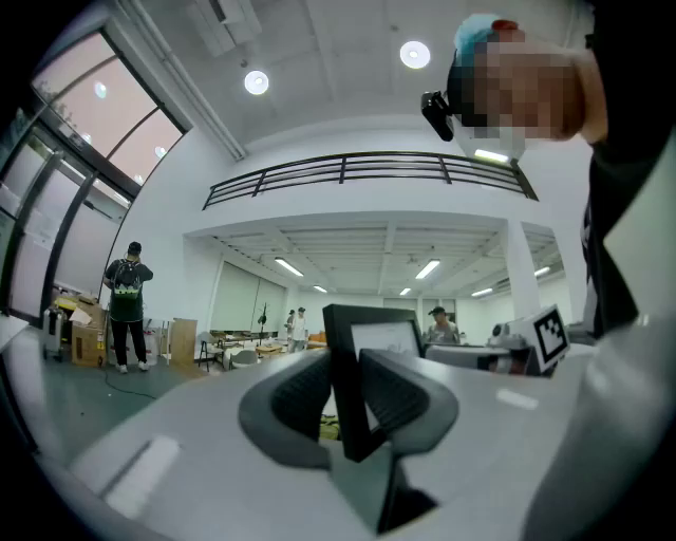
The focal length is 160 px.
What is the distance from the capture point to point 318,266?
4.538m

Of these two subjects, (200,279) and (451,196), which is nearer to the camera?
(451,196)

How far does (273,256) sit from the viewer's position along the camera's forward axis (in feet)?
13.111

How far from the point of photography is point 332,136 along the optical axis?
2771 millimetres

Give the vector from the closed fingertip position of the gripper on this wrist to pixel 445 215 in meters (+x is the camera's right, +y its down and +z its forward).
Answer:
(1.151, -0.695, 1.474)

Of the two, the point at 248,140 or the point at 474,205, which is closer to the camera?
the point at 474,205

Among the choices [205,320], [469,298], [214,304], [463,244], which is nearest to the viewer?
[463,244]

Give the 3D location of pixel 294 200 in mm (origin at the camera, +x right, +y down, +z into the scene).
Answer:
(-654, -938, 1948)

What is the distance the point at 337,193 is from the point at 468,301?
24.240 feet

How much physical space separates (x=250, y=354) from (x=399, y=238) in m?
3.313

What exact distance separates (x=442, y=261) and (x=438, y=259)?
1017 millimetres

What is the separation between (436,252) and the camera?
3028mm

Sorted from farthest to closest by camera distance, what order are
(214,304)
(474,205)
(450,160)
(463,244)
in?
(214,304) > (463,244) > (450,160) > (474,205)

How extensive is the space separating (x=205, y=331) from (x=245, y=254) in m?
2.248

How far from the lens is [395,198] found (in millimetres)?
1691

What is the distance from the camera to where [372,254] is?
125.04 inches

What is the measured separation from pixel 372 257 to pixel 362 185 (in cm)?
194.1

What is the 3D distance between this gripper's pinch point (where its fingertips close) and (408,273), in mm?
4791

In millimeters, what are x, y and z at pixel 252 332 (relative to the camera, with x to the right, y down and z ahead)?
(-3032, 2052, 4704)

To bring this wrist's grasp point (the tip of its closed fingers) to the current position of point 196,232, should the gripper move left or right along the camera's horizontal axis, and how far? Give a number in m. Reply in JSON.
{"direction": "left", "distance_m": 2.791}

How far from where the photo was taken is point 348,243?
3028 millimetres

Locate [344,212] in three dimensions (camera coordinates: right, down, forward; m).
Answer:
(0.013, -0.665, 1.750)

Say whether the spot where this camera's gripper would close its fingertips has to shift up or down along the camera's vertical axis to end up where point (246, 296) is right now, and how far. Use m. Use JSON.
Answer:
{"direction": "down", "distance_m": 0.742}

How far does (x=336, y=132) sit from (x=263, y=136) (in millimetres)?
1713

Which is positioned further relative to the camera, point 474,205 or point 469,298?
point 469,298

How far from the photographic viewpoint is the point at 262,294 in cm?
527.2

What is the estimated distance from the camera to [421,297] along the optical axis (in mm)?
6372
